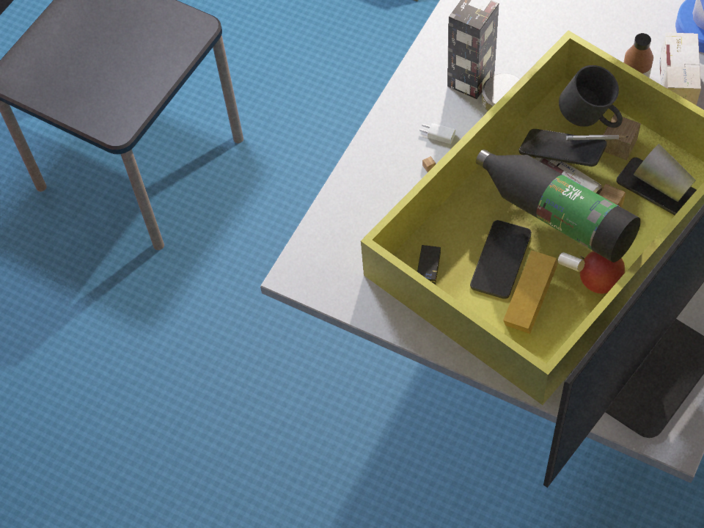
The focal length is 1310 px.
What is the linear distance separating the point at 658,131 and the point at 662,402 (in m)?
0.559

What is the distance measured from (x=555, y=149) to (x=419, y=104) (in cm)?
30.3

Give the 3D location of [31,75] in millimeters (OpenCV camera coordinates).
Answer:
(-752, -444, 3074)

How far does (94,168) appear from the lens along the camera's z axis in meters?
3.494

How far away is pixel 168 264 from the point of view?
3.330 m

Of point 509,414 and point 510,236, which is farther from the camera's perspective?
point 509,414

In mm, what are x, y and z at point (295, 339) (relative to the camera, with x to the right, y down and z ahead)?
(-139, 186, 3202)

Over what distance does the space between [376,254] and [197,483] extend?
1018 mm

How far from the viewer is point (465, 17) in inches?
93.90

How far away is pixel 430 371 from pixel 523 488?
362 millimetres

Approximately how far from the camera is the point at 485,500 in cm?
297.0

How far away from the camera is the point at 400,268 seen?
2.224 m

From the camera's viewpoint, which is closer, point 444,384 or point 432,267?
point 432,267

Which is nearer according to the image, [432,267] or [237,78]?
[432,267]

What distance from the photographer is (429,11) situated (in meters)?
3.708

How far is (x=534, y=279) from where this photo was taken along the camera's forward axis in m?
2.275

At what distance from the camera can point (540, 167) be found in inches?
89.92

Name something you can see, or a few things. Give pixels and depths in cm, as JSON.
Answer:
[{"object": "block", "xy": [530, 292], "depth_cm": 226.9}, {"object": "bottle", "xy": [562, 203], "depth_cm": 223.8}]
